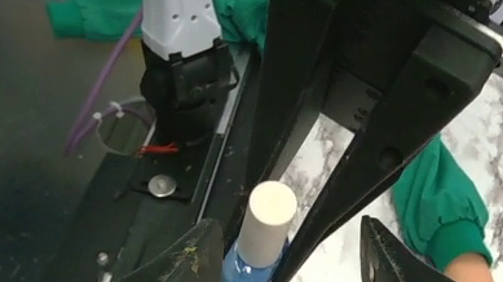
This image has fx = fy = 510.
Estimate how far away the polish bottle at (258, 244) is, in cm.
18.1
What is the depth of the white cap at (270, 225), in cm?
15.9
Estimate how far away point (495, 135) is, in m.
0.68
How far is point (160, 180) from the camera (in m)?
0.56
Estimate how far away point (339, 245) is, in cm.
54.0
